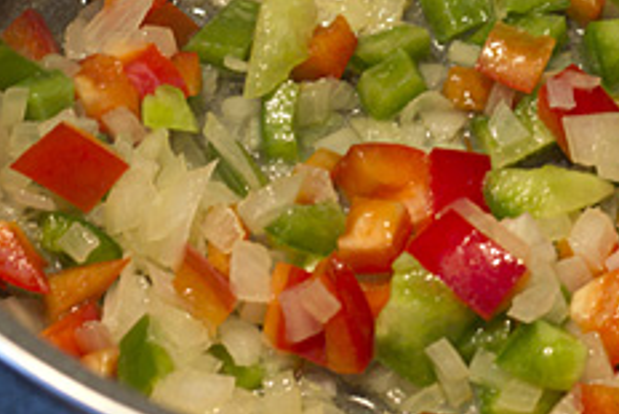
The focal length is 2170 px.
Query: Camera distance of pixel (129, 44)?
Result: 15.7 in
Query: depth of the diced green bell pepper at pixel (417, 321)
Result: 14.2 in
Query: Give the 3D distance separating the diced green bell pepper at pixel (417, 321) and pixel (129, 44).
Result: 3.2 in
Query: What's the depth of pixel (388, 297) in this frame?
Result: 14.4 in
